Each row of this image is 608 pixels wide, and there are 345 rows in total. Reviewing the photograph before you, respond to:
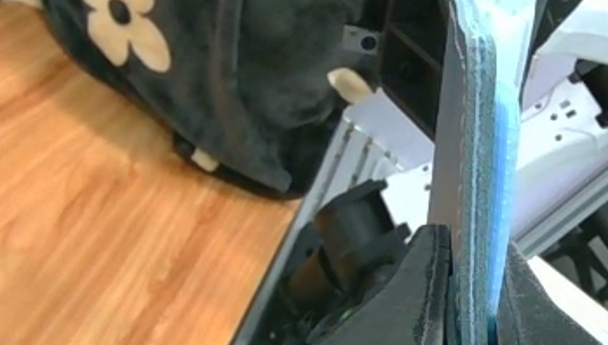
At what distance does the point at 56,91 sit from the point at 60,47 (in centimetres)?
5.7

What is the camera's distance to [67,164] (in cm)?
67.8

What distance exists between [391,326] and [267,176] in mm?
669

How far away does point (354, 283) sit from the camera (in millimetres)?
612

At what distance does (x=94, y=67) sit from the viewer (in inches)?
29.41

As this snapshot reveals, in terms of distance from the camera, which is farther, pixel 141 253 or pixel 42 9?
pixel 42 9

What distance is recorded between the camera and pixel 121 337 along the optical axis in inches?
23.76

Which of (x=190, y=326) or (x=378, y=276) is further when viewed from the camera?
(x=190, y=326)

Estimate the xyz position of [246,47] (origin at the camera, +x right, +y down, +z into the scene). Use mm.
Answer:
(-46, -107, 668)

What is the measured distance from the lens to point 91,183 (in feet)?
2.229

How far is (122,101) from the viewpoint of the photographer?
0.761m

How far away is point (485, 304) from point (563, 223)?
0.890m

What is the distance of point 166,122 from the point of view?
77.5 centimetres

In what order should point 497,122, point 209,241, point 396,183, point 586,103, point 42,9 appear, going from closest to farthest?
point 497,122 < point 586,103 < point 396,183 < point 209,241 < point 42,9

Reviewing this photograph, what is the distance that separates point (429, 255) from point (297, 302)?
57.8 cm

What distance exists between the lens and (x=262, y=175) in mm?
756

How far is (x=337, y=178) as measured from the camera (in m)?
0.874

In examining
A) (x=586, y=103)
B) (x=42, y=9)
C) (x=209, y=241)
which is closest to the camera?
(x=586, y=103)

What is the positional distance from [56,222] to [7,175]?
5.1 centimetres

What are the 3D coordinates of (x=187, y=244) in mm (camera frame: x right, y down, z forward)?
(-96, 62, 695)

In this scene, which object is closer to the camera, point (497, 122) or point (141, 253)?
point (497, 122)

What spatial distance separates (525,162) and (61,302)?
361mm

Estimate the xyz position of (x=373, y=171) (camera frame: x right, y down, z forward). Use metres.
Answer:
(0.087, -0.001, 0.929)
